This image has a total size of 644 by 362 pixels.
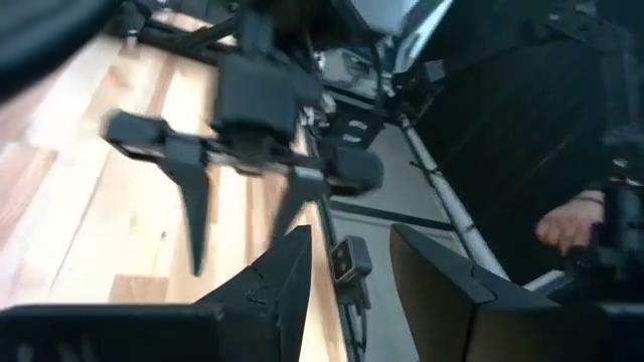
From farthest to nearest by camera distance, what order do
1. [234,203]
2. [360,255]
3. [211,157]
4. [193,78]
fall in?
1. [193,78]
2. [234,203]
3. [360,255]
4. [211,157]

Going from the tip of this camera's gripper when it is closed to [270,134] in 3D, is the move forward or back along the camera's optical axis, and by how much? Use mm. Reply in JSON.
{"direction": "forward", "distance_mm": 100}

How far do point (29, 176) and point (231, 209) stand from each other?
205mm

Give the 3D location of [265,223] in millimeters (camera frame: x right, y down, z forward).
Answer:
(-76, 51, 419)

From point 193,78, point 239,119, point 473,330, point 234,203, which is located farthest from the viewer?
point 193,78

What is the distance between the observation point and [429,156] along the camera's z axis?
264.2 centimetres

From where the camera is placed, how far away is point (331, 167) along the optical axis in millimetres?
229

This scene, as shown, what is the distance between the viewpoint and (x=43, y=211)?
0.310 metres

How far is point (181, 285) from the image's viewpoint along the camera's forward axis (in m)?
0.321

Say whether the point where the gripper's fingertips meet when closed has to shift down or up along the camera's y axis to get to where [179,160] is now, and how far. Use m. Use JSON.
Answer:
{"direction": "up", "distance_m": 0.034}

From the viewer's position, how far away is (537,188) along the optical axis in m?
1.844

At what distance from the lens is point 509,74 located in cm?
204.3

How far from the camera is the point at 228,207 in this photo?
16.16 inches

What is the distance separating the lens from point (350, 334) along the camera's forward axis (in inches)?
14.35

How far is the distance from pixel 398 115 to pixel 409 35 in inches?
63.38

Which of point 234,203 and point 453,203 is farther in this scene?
point 453,203

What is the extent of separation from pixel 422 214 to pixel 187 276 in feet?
6.427

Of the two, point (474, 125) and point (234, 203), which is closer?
point (234, 203)

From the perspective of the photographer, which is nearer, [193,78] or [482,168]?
[193,78]

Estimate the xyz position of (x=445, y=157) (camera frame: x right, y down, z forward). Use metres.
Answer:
(0.925, -0.205, 2.484)

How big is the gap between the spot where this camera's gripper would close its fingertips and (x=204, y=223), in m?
0.140

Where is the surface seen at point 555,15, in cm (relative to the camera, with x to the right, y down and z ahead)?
(35.9, -26.2, 49.9)

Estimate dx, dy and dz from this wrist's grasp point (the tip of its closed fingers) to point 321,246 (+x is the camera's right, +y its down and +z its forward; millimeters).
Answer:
(-14, 64, 325)

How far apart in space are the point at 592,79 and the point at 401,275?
6.998 ft

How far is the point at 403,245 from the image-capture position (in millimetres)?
93

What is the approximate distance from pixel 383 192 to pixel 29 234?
192.3cm

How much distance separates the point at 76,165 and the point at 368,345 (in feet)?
1.253
